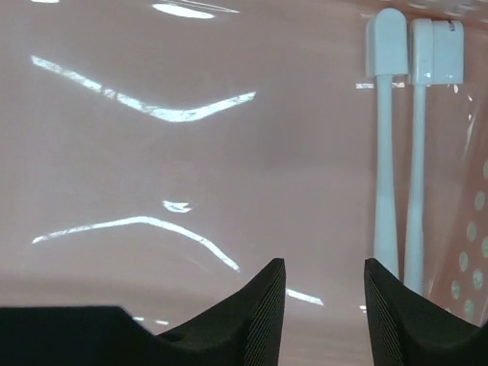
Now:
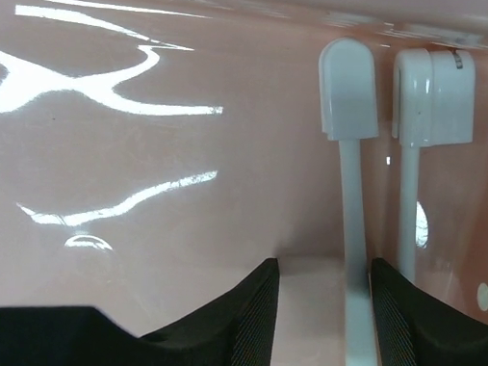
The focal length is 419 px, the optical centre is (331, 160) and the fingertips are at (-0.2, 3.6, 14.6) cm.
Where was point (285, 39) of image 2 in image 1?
[339, 18]
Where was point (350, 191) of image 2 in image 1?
[384, 121]
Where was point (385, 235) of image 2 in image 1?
[404, 159]
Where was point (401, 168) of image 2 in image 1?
[413, 102]
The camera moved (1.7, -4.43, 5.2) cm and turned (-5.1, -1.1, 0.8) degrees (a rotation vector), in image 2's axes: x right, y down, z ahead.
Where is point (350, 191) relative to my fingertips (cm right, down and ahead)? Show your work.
Same point in image 1: (384, 121)
Lens distortion: small
Corrected for the turn = (384, 121) rotated by (5.1, 1.1, -0.8) degrees = (392, 82)
Disparity in y = 82 - 191 = -109 px
Pixels from centre = 82 - 160 = -78 px
Depth = (focal length · move down - pixels from centre · move ahead) / disparity = (419 · (-4.43) - (-78) · 5.2) / (-109) = (-1856.17 - (-405.6)) / (-109) = -1450.57 / (-109) = 13.3 cm
Right of the camera = (x - centre x) · depth / focal length = (350 - 331) · 13.3 / 419 = 0.6 cm
Down from the camera = (y - centre y) · depth / focal length = (191 - 160) · 13.3 / 419 = 1.0 cm
Offset = (right, down, depth) - fingertips = (0.6, 1.0, 13.3) - (-0.2, 3.6, 14.6) = (0.8, -2.6, -1.3) cm
Between the fingers? no
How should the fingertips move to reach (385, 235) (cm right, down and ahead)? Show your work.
Same point in image 1: (404, 159)
Lens distortion: small
Corrected for the turn = (404, 159) rotated by (5.1, 1.1, -0.8) degrees = (412, 120)
Disparity in y = 120 - 235 = -115 px
Pixels from centre = 120 - 160 = -40 px
Depth = (focal length · move down - pixels from centre · move ahead) / disparity = (419 · (-4.43) - (-40) · 5.2) / (-115) = (-1856.17 - (-208)) / (-115) = -1648.17 / (-115) = 14.3 cm
Right of the camera = (x - centre x) · depth / focal length = (385 - 331) · 14.3 / 419 = 1.8 cm
Down from the camera = (y - centre y) · depth / focal length = (235 - 160) · 14.3 / 419 = 2.6 cm
Offset = (right, down, depth) - fingertips = (1.8, 2.6, 14.3) - (-0.2, 3.6, 14.6) = (2.0, -1.0, -0.3) cm
Between the fingers? maybe
